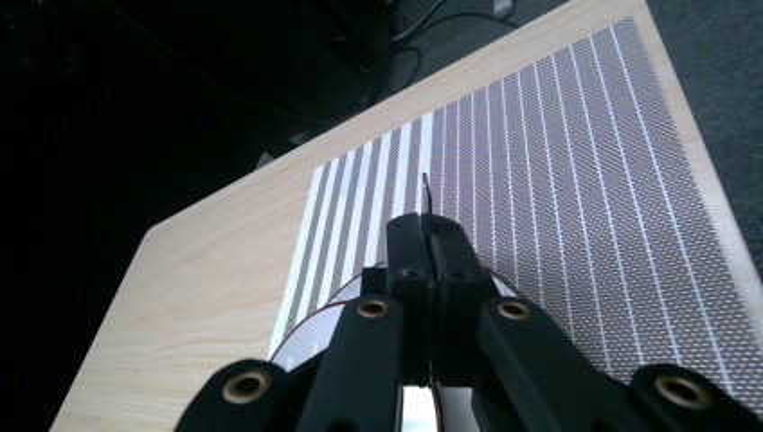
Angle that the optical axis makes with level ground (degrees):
39°
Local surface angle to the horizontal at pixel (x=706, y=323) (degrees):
1°
